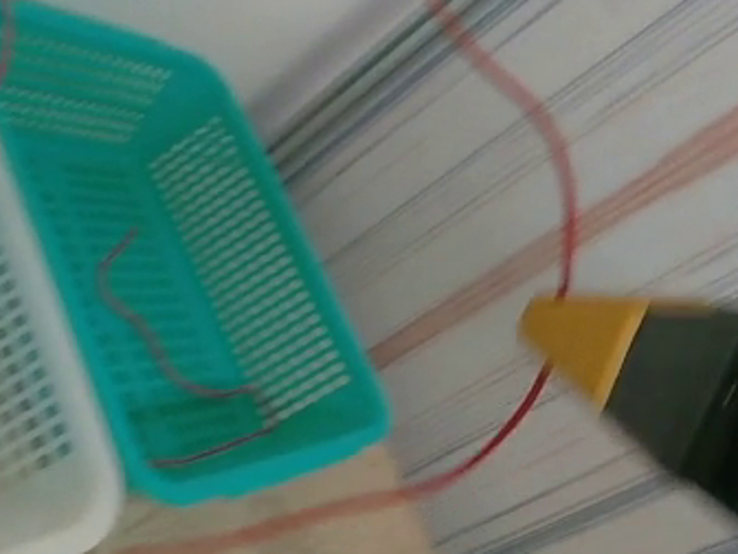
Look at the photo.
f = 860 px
Tell me the depth offset from the spot at (306, 524) to the spot at (258, 80).
A. 0.261 m
B. 0.170 m
-> A
Which is farther from the spot the photo was taken from, the spot at (556, 522) or the spot at (660, 460)?
A. the spot at (660, 460)
B. the spot at (556, 522)
-> B
Camera distance of the spot at (115, 100)?
A. 0.675 m
B. 0.193 m
C. 0.361 m
-> A
Range to the spot at (73, 163)?
A. 0.956 m
B. 1.935 m
C. 1.360 m
D. 0.672 m
-> D
How far is the spot at (115, 100) away from the spot at (660, 460)?
A. 2.156 m
B. 0.534 m
C. 1.073 m
-> B
depth of the spot at (345, 363)
A. 0.317 m
B. 0.651 m
C. 1.338 m
-> B
What distance separates the spot at (345, 363) from the spot at (258, 80)?
A. 0.408 m
B. 0.873 m
-> A
